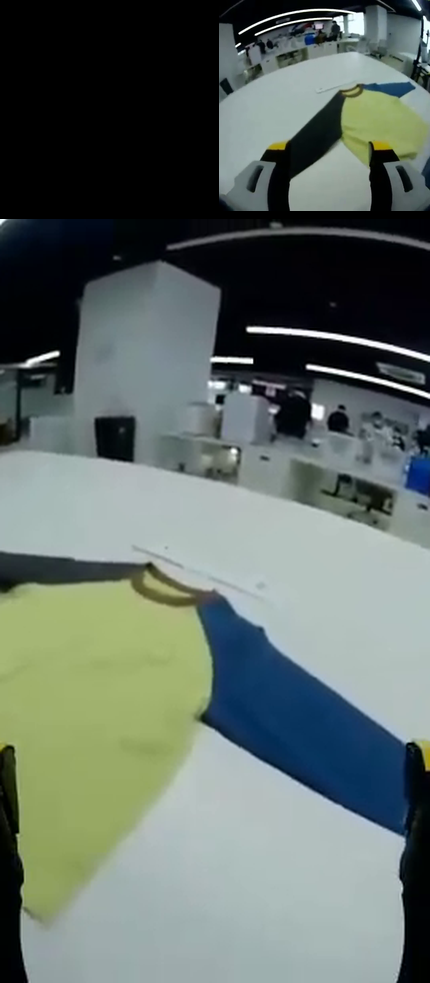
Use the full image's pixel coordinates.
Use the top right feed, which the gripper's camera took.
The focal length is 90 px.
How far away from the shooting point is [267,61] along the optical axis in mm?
1675

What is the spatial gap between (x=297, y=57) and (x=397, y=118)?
4389mm

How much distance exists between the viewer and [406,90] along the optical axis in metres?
0.405

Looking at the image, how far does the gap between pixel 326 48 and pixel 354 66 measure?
1.794 metres

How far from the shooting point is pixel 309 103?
417 millimetres

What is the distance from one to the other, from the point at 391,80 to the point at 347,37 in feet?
13.272

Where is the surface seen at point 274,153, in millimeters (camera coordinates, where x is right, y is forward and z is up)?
(-51, 75, -48)

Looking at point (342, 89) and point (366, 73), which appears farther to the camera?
point (366, 73)

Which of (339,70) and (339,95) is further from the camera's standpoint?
(339,70)

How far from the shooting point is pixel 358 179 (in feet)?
0.592

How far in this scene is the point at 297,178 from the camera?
0.197 metres

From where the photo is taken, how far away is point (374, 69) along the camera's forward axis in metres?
0.627

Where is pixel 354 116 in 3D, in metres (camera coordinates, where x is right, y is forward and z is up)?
(0.111, 0.331, -0.042)

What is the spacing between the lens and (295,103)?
0.426 metres

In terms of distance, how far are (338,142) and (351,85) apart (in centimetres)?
32.1

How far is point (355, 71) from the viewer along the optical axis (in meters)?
0.604

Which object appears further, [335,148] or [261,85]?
[261,85]
